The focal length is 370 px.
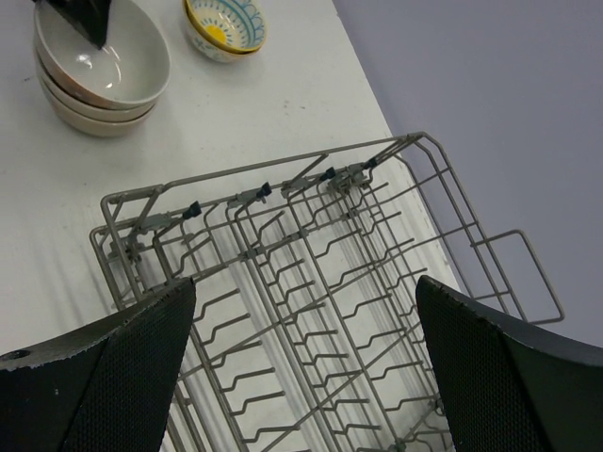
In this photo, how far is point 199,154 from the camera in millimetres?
489

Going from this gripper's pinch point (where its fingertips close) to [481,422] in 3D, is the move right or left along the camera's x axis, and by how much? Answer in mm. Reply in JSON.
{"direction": "right", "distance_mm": 45}

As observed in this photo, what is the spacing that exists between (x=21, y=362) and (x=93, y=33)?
1.247ft

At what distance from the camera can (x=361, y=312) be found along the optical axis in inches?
21.37

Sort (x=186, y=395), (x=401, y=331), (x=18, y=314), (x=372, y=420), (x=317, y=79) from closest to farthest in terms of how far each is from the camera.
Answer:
(x=18, y=314) → (x=186, y=395) → (x=372, y=420) → (x=401, y=331) → (x=317, y=79)

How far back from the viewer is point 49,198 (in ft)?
1.234

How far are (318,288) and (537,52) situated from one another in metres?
0.484

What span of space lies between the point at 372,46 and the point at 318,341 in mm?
602

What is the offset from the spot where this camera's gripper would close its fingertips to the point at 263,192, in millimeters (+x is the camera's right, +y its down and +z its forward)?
(-47, -59, 242)

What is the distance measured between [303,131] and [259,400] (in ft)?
1.342

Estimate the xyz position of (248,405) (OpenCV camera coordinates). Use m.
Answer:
(-0.068, 0.194, 0.412)

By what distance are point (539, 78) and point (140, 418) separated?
0.672 m

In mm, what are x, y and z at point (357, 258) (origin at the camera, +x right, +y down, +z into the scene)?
(75, 41, 574)

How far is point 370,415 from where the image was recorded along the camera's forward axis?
1.612 feet

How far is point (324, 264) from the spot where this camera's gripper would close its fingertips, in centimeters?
38.6

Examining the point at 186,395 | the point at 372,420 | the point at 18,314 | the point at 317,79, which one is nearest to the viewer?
the point at 18,314

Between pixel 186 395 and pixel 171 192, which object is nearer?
pixel 186 395

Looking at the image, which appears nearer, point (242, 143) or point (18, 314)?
point (18, 314)

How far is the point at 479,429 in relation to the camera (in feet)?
0.307

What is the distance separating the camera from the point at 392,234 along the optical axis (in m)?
0.626

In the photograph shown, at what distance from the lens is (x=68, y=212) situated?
382mm

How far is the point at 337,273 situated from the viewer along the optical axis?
0.542 meters

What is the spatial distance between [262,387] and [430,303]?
35.0 cm

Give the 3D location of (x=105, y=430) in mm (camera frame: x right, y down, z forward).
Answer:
(-46, 45, 82)

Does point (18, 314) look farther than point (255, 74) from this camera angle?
No

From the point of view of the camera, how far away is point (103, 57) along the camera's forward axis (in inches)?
14.80

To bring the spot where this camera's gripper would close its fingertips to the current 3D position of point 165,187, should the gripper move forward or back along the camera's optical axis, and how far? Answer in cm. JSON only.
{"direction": "forward", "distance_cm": 13.0}
